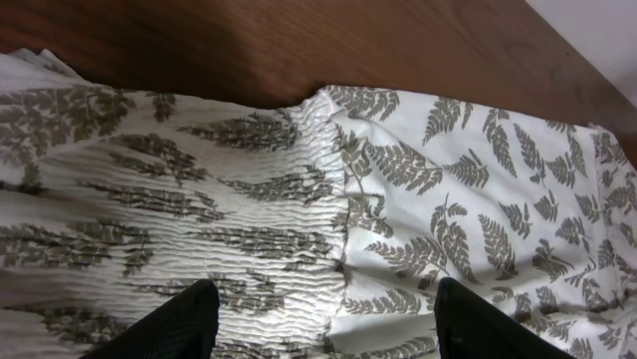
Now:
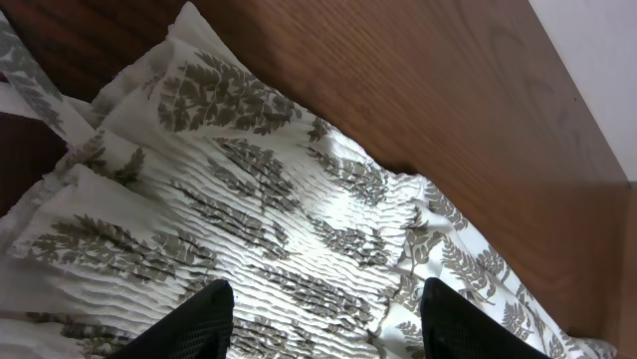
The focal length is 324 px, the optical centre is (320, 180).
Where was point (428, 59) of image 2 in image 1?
[389, 37]
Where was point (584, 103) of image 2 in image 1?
[579, 54]
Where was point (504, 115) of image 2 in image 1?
[482, 77]
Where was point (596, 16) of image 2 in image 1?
out of view
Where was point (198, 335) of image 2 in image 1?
on the gripper
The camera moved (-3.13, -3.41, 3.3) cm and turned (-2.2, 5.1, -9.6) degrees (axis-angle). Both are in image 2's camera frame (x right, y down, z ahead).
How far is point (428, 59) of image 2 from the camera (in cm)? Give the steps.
Match in image 1: (389, 37)
Lens distortion: small
Corrected for the turn = (389, 37) rotated by (2.2, -5.1, 9.6) degrees = (384, 36)
Shift in x = 384 − 428 = -44 px
Pixels from centre = 384 − 320 = 64 px
Depth = (focal length × move right − pixels from centre × move ahead) ÷ shift = (324 × (-3.13) − 64 × 3.3) ÷ (-44) = (-1014.12 − 211.2) ÷ (-44) = -1225.32 ÷ (-44) = 27.8 cm
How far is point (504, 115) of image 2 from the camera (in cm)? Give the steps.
Match in image 1: (482, 77)
Lens distortion: small
Corrected for the turn = (482, 77) rotated by (2.2, -5.1, 9.6) degrees = (464, 93)
Shift in x = 464 − 504 = -40 px
Pixels from centre = 464 − 320 = 144 px
Depth = (focal length × move right − pixels from centre × move ahead) ÷ shift = (324 × (-3.13) − 144 × 3.3) ÷ (-40) = (-1014.12 − 475.2) ÷ (-40) = -1489.32 ÷ (-40) = 37.2 cm
